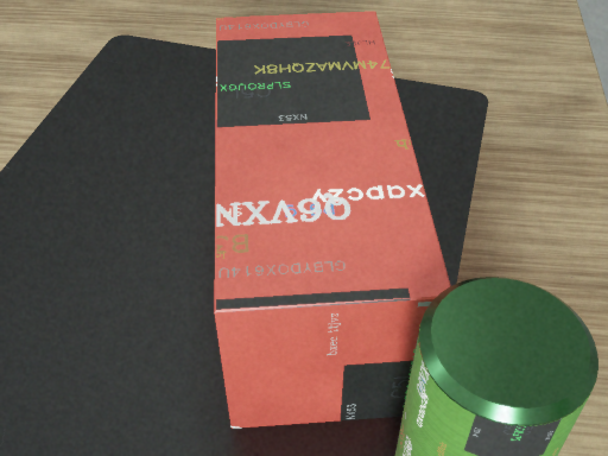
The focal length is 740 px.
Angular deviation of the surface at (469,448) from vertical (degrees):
0 degrees
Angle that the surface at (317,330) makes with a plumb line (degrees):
0 degrees
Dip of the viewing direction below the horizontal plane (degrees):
47 degrees
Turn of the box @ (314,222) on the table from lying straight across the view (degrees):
86 degrees
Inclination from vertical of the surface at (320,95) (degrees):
90 degrees
